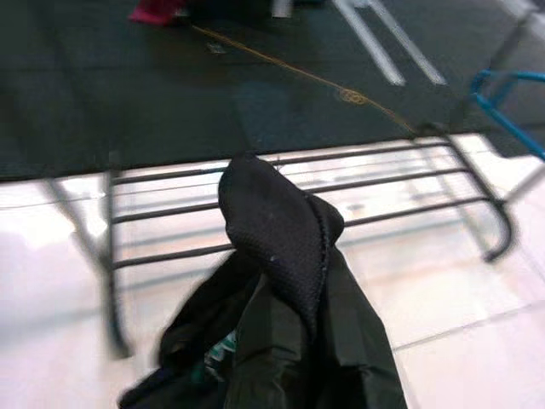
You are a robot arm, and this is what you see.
Question: Is the black garment seen at (289, 256) out past 1 in from the camera?
Answer: yes

Question: How far does the camera sit from the point at (442, 215)? Use inches.
Answer: 39.5

Question: What distance is there between the point at (412, 353) and the black garment seen at (289, 256)? Use inches.
Answer: 32.7

Question: For this image, determine the depth of the point at (505, 251). Use inches.
Answer: 35.6

Question: How far does the camera sit from the point at (496, 240)? Use inches.
Answer: 38.9

Question: Distance of the point at (412, 353) from the lens? Use inches.
Answer: 30.4

Question: Compute the depth of the point at (321, 232) in camera coordinates. Use inches.
Answer: 3.1

Question: Looking at this photo, what's the depth of the point at (416, 312)? Use inches.
Answer: 32.5

